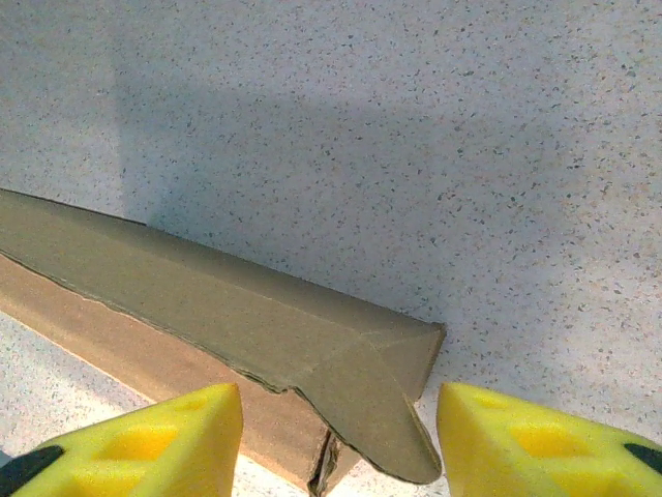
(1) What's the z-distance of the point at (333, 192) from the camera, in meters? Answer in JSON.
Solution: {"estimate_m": 0.319}
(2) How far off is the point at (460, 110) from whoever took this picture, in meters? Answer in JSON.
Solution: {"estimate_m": 0.295}
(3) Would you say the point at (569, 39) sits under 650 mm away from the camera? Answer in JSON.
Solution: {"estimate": true}
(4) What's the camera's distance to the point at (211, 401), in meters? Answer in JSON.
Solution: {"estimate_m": 0.079}
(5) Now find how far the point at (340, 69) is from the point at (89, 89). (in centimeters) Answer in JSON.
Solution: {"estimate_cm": 30.8}
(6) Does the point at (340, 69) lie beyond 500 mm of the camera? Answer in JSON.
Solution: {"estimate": false}
